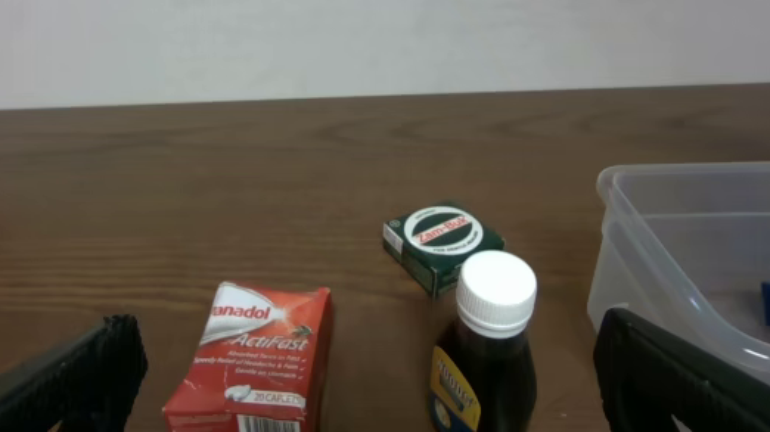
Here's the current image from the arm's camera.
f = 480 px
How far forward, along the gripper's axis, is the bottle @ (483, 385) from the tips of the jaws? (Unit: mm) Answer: 68 millimeters
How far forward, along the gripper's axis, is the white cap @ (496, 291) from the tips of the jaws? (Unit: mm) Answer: 72 millimeters
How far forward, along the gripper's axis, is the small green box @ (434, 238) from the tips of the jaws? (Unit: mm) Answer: 214 millimeters
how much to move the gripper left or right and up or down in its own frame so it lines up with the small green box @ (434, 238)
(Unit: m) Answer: right by 0.055 meters, down by 0.123 meters
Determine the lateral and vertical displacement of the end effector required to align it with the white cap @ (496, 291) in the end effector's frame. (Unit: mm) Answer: right by 53 millimeters, down by 50 millimeters
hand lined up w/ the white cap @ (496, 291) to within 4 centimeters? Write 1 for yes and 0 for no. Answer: 0
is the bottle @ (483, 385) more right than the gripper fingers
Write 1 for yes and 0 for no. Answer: 1
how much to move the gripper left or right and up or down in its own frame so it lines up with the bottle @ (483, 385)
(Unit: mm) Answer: right by 53 millimeters, down by 96 millimeters
